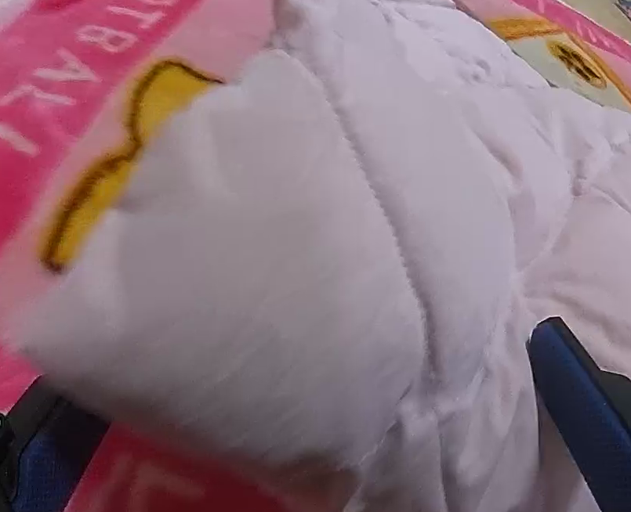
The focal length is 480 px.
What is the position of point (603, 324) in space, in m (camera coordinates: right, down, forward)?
(0.086, 0.023, 0.126)

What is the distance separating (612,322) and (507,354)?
47 mm

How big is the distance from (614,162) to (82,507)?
263 mm

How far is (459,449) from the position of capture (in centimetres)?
9.2

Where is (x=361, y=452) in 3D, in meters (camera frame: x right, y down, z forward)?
(0.008, 0.036, 0.083)

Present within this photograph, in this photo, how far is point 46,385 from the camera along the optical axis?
85 mm

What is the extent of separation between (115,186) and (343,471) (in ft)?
0.640

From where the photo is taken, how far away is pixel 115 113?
254mm

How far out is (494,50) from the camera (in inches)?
9.00

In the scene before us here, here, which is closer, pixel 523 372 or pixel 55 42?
pixel 523 372

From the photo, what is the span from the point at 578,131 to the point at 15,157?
0.285 meters

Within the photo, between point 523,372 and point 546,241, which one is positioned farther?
point 546,241

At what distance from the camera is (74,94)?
0.825 ft

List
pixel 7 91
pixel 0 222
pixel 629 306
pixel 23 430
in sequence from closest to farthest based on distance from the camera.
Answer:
pixel 23 430 < pixel 629 306 < pixel 0 222 < pixel 7 91

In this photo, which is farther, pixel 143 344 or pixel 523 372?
pixel 523 372

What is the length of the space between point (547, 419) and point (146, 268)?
95 mm

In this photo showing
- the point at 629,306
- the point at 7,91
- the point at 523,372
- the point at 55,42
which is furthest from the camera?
the point at 55,42

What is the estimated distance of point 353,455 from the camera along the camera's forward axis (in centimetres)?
8.3

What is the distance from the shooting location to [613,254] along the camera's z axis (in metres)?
0.144

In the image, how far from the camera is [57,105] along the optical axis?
0.242 meters

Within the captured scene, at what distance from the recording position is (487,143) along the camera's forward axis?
0.165 meters

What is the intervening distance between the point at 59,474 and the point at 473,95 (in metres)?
0.189

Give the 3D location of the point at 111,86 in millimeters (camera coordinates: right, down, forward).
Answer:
(-126, -100, 263)
